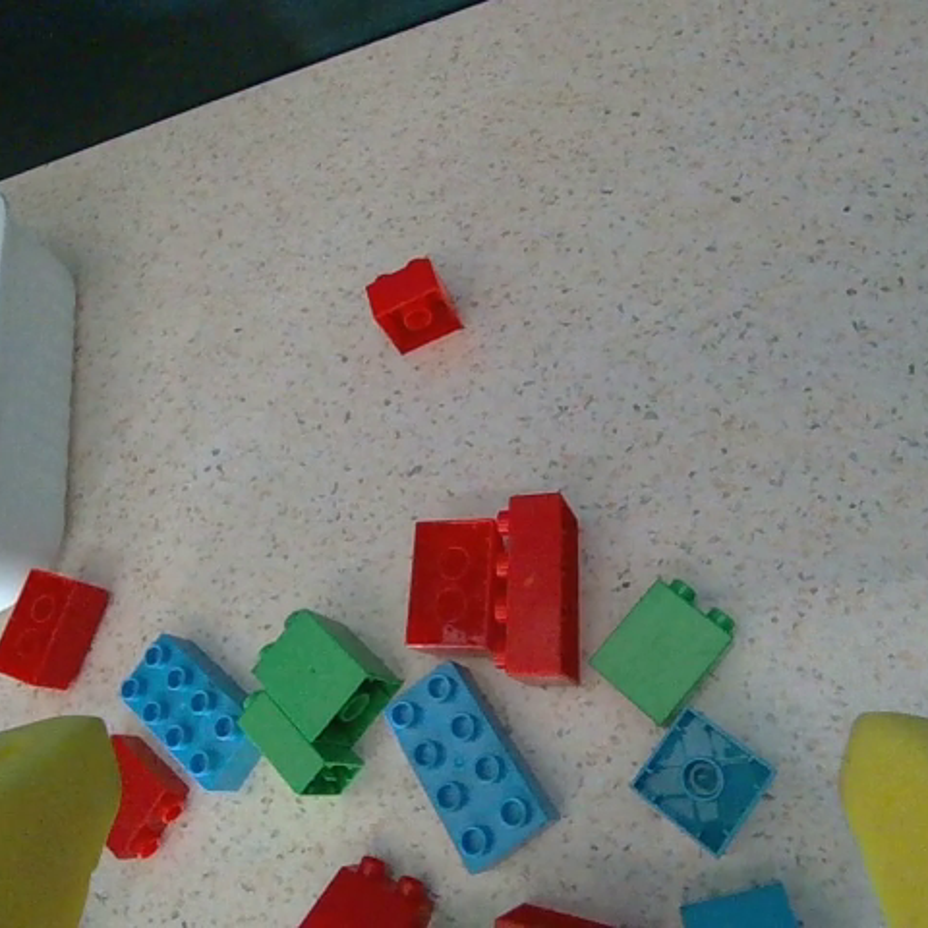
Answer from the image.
- Is pulling the long blue brick at (470, 764) to the left in the photo a way to move it away from the green brick at (664, 648)?
- yes
- In image coordinates where x increases rightward, what sign, negative or positive, does the horizontal displacement from the long blue brick at (470, 764) to the green brick at (664, 648) have?
- positive
- Suppose you tipped the photo onto its side so its top edge faced right. Which of the lone red brick at (416, 306) or the long blue brick at (470, 764) would sit nearer the right edge?
- the lone red brick
- If a waterline drawn on the image rose steadily from its bottom edge, which of the lone red brick at (416, 306) or the green brick at (664, 648) would it reach first?
- the green brick
